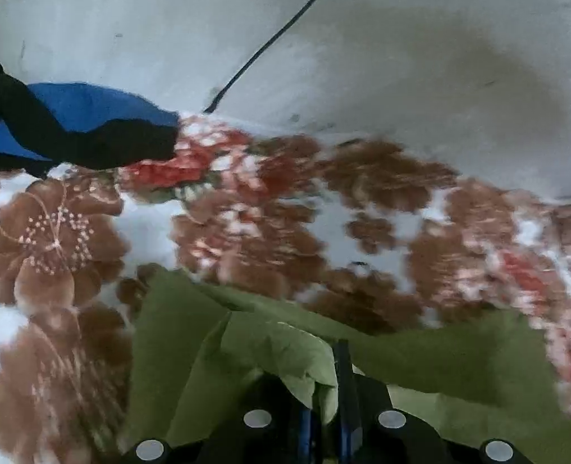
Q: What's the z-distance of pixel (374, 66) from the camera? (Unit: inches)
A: Around 19.4 inches.
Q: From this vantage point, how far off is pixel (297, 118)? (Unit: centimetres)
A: Around 55.9 centimetres.
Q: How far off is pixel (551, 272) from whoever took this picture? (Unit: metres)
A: I'd estimate 0.606 metres.
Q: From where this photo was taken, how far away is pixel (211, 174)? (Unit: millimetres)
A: It's 477 millimetres away.
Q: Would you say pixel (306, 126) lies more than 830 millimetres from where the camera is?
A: No
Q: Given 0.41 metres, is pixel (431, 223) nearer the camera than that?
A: No
